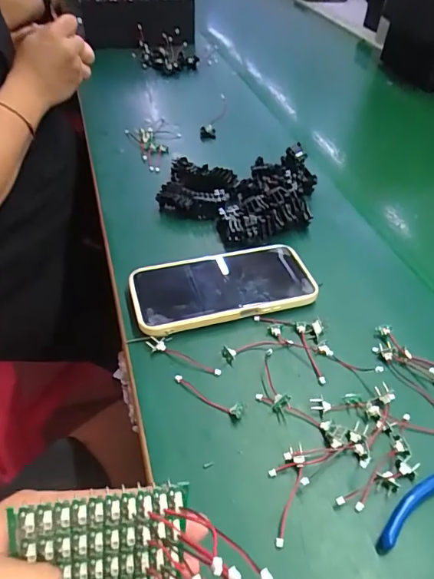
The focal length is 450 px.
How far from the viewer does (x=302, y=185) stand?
0.54m

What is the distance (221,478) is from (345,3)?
7.781ft

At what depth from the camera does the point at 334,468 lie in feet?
1.03

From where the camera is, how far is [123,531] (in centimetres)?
21.9

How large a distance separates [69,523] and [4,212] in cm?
51.2

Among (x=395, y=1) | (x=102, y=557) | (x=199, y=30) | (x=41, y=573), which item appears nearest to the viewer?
(x=41, y=573)

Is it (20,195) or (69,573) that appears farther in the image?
(20,195)

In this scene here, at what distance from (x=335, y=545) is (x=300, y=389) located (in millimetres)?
112

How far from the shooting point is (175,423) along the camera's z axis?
33.7 centimetres

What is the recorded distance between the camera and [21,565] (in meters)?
0.20

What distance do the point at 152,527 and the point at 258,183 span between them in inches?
15.94

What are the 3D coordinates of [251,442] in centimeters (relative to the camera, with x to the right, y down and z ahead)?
(2.5, 11.2, 32.6)

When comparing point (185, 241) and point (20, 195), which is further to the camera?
point (20, 195)

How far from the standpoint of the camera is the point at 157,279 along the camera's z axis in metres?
0.43

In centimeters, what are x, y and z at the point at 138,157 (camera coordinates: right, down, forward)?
(-10.8, -18.2, 61.5)

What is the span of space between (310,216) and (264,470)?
0.967 ft

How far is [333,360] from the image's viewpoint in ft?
1.25

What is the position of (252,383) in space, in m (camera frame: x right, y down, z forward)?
(0.029, 0.076, 0.362)

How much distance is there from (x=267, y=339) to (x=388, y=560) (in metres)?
0.18

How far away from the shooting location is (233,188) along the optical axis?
538 millimetres

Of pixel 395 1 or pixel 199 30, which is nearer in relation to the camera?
pixel 395 1

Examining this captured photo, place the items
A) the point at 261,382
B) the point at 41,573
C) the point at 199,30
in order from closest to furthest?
the point at 41,573
the point at 261,382
the point at 199,30

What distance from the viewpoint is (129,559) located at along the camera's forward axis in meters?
0.23
